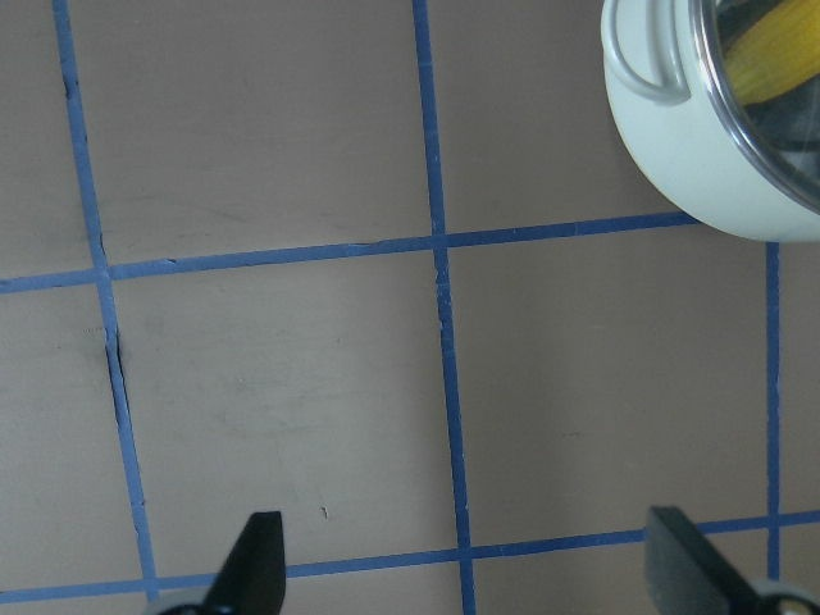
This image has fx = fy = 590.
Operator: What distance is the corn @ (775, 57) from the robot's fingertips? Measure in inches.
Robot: 13 inches.
